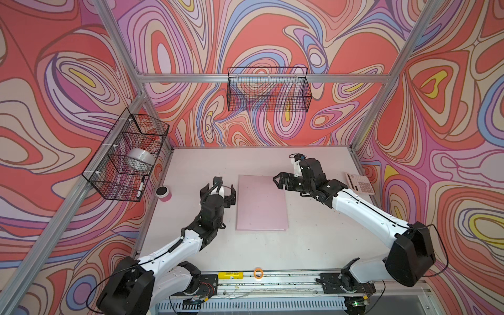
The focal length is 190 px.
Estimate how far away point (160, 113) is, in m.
1.073
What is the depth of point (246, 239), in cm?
86.9
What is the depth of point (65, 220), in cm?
54.6
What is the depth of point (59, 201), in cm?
55.8
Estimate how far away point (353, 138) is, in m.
1.244
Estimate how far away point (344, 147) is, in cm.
127.8
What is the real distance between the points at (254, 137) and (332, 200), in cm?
75.5
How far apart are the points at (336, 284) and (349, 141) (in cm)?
88.1
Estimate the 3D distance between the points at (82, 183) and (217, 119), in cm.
69.8
